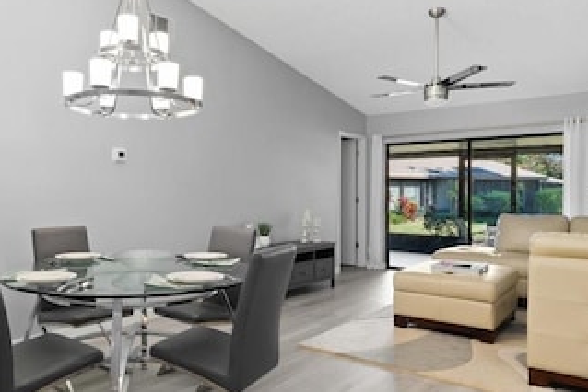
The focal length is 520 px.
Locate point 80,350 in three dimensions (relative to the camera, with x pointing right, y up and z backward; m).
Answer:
(-0.96, -0.69, -2.24)

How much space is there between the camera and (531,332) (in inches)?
133

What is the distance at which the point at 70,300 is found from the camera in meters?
2.11

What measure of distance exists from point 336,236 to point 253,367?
533 centimetres

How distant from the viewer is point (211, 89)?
17.3 feet

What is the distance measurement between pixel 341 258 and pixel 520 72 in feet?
11.4

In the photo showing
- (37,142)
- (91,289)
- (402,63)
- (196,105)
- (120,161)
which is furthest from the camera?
(402,63)

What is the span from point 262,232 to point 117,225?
190 cm

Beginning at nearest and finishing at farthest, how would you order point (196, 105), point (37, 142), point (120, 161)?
point (196, 105)
point (37, 142)
point (120, 161)

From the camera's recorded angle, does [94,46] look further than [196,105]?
Yes

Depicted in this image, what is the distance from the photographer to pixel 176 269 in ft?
8.83

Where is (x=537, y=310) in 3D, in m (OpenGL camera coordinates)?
(1.38, -0.66, -3.32)

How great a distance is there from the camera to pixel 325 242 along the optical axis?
657 centimetres

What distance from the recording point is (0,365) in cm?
183

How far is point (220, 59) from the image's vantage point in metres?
5.38

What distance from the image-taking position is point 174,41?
15.8 feet

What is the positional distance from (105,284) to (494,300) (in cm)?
313

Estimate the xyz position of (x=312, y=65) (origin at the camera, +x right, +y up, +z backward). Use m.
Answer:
(0.18, 1.62, -6.47)

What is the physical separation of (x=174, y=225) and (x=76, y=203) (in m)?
1.10

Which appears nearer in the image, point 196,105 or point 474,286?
point 196,105

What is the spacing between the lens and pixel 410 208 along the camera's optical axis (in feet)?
31.0

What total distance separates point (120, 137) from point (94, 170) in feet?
1.27

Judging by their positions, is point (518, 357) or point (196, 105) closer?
point (196, 105)
